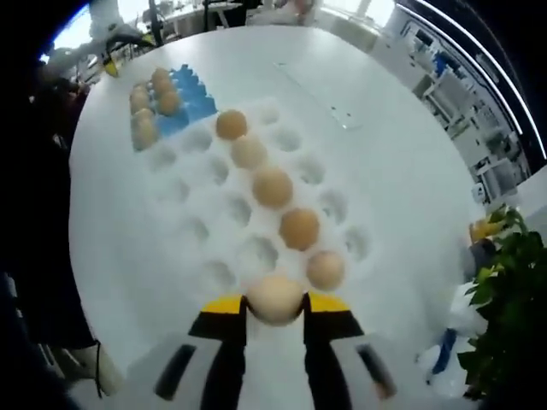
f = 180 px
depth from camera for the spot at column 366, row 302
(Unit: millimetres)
195 mm.

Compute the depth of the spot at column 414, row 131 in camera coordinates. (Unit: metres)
0.350 m.

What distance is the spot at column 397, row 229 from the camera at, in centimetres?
23.9 cm.

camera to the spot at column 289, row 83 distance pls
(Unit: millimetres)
312 mm.

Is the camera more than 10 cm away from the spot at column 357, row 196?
Yes.

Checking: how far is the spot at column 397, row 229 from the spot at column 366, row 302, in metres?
0.126 m.

